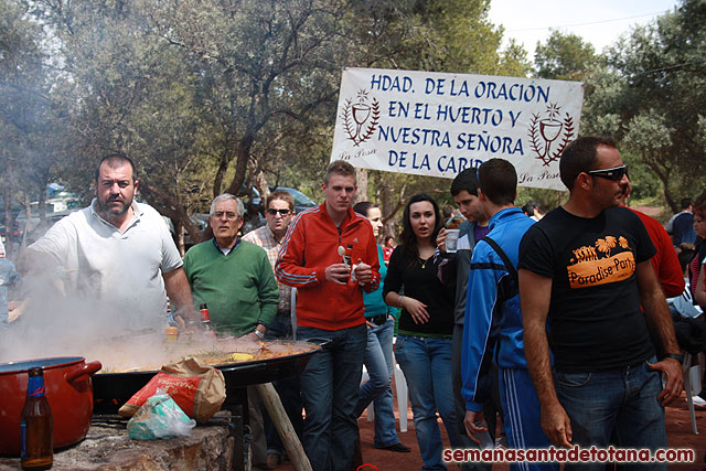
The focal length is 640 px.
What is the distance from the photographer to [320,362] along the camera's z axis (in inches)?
168

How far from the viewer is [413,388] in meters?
4.47

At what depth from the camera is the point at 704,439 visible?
18.4 ft

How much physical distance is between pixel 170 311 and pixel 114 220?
1.02 meters

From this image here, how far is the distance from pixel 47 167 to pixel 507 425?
13674mm

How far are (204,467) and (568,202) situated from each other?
1.89 m

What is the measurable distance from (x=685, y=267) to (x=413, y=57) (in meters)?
9.90

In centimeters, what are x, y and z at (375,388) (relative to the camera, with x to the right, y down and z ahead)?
(19, 126, 524)

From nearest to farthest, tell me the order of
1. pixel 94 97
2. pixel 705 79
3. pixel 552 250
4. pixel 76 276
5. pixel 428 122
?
1. pixel 552 250
2. pixel 76 276
3. pixel 428 122
4. pixel 94 97
5. pixel 705 79

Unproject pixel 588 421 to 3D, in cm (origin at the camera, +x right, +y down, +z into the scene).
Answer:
(98, 77, 264)

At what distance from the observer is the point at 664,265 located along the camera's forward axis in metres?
3.77

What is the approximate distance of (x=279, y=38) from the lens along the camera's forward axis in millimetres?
14273

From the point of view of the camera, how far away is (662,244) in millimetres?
3725

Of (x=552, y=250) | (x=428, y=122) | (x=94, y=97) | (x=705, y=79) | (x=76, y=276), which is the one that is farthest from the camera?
(x=705, y=79)

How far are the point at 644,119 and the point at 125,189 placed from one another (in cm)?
2203

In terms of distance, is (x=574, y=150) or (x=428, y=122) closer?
(x=574, y=150)

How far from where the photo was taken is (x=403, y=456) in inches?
217

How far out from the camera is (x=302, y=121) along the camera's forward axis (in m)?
15.3

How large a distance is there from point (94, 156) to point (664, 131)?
1801cm

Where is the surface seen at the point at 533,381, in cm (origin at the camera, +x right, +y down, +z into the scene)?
(75, 61, 267)

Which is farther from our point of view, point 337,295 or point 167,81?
point 167,81

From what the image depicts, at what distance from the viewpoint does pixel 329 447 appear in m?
4.31
